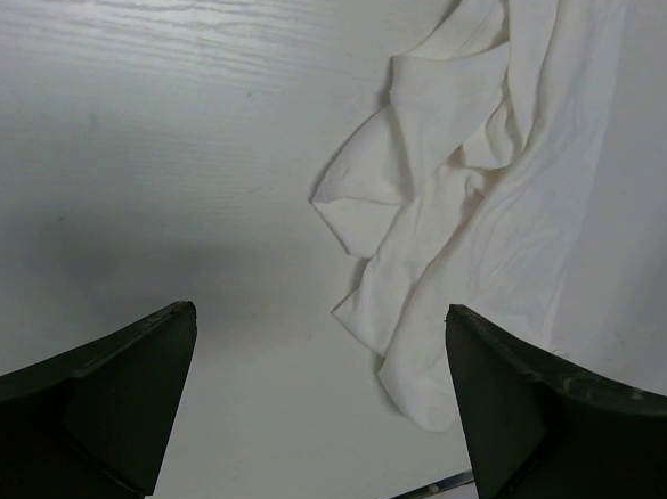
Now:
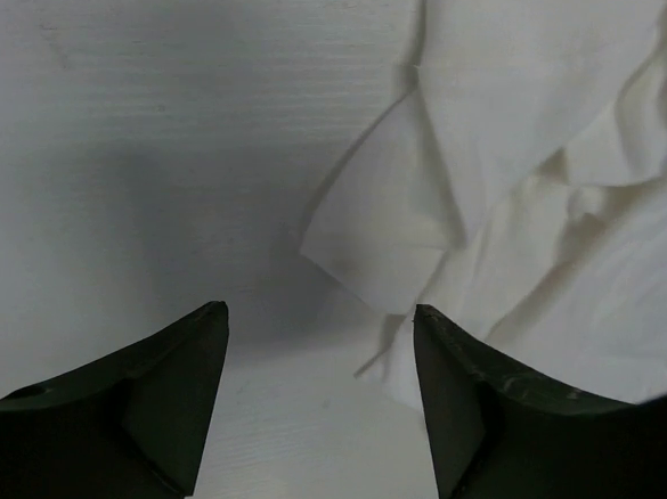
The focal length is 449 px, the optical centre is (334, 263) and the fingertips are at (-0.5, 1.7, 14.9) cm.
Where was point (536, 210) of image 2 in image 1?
[447, 186]
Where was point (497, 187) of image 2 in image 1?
[430, 165]
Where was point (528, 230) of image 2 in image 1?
[444, 198]
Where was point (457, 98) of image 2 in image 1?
[412, 108]
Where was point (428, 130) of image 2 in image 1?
[395, 126]
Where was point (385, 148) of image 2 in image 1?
[370, 136]
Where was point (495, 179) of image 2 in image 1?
[429, 159]
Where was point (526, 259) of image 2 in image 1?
[444, 218]
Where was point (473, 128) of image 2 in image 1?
[419, 126]
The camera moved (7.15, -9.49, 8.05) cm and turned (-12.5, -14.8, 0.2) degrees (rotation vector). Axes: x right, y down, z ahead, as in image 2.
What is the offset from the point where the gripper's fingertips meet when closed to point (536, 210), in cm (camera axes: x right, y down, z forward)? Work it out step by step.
In image 1: (447, 186)
Lens distortion: small
With the camera's turn undone = (447, 186) rotated by (12.5, 14.8, -0.2) degrees = (596, 63)
Parallax in y = 63 - 210 = -147 px
Pixels from centre = 63 - 263 = -200 px
Depth = (focal length * move down - pixels from centre * move ahead) / parallax = (449 * (-9.49) - (-200) * 8.05) / (-147) = (-4261.01 - (-1610)) / (-147) = -2651.01 / (-147) = 18.0 cm
Right of the camera = (x - centre x) * depth / focal length = (536 - 334) * 18.0 / 449 = 8.1 cm
Down from the camera = (y - centre y) * depth / focal length = (210 - 263) * 18.0 / 449 = -2.1 cm
From the fingertips = (right, down, depth) - fingertips = (8.1, -2.1, 18.0) - (-0.5, 1.7, 14.9) = (8.6, -3.8, 3.1) cm
Between the fingers? no
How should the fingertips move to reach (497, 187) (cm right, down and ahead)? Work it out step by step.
In image 1: (430, 165)
Lens distortion: small
With the camera's turn undone = (430, 165) rotated by (12.5, 14.8, -0.2) degrees = (575, 38)
Parallax in y = 38 - 187 = -149 px
Pixels from centre = 38 - 263 = -225 px
Depth = (focal length * move down - pixels from centre * move ahead) / parallax = (449 * (-9.49) - (-225) * 8.05) / (-149) = (-4261.01 - (-1811.25)) / (-149) = -2449.76 / (-149) = 16.4 cm
Right of the camera = (x - centre x) * depth / focal length = (497 - 334) * 16.4 / 449 = 6.0 cm
Down from the camera = (y - centre y) * depth / focal length = (187 - 263) * 16.4 / 449 = -2.8 cm
From the fingertips = (right, down, depth) - fingertips = (6.0, -2.8, 16.4) - (-0.5, 1.7, 14.9) = (6.5, -4.5, 1.5) cm
Between the fingers? no
